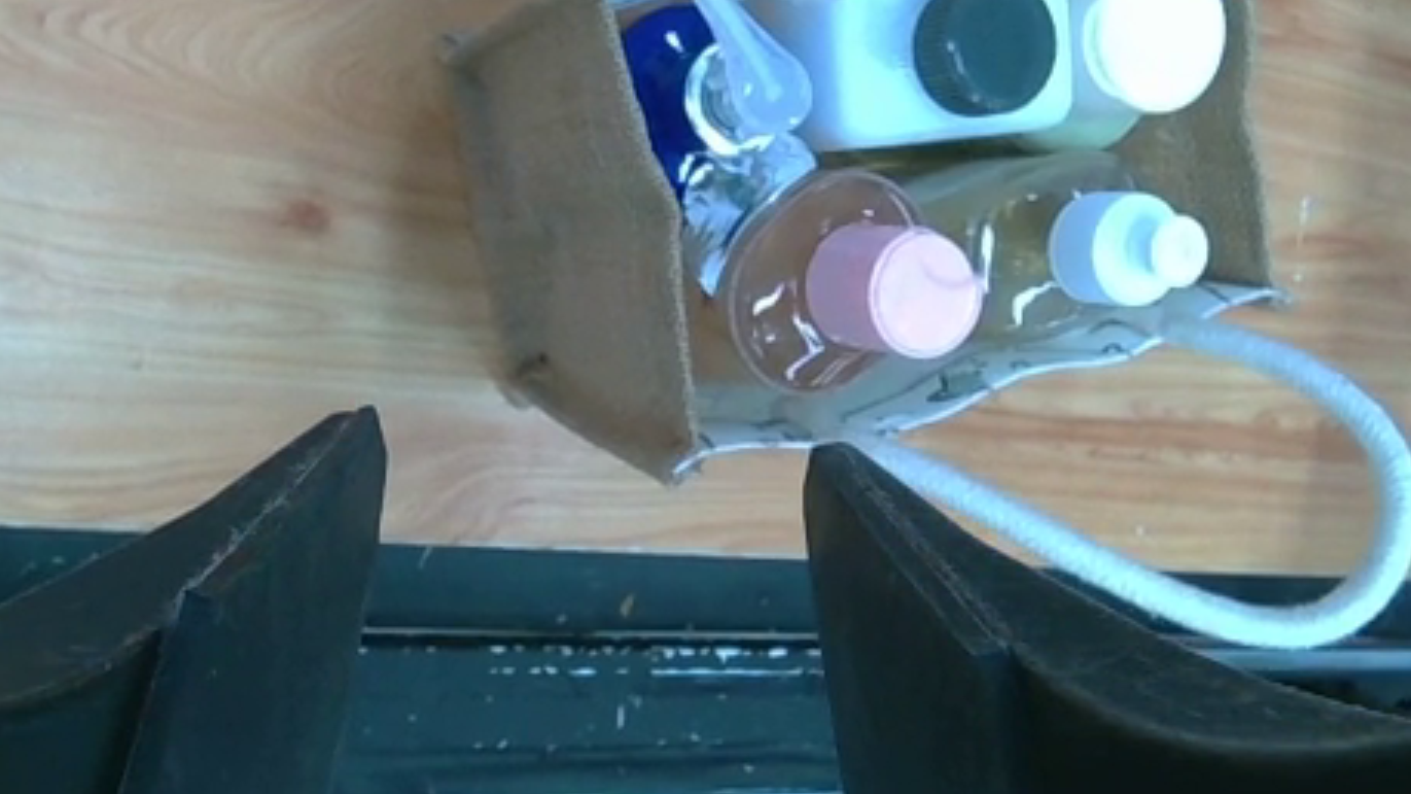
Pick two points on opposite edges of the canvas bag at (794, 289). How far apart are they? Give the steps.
True span ≈ 26.2 cm
Edges: (500, 371), (1256, 162)
Span in the image = √((1256 - 500)² + (371 - 162)²) = 784 px
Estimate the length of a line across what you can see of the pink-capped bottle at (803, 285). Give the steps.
True span ≈ 6.1 cm
Edges: (718, 308), (956, 245)
Span in the image = √((956 - 718)² + (308 - 245)²) = 246 px
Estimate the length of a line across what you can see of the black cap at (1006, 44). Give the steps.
True span ≈ 3.8 cm
Edges: (915, 44), (1057, 44)
Span in the image = 1057 - 915 = 142 px
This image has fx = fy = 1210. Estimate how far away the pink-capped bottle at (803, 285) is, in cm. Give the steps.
Depth = focal length × true span / span in the image = 1210 × 6.1 / 246 = 30.0 cm
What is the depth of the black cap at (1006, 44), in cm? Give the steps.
Depth = focal length × true span / span in the image = 1210 × 3.8 / 142 = 32.4 cm
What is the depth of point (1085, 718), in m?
0.066
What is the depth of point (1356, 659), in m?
0.607
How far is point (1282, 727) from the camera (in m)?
0.064
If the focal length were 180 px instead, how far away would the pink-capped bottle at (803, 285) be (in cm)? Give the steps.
Depth = focal length × true span / span in the image = 180 × 6.1 / 246 = 4.5 cm
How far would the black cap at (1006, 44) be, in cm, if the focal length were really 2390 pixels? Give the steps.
Depth = focal length × true span / span in the image = 2390 × 3.8 / 142 = 64.0 cm
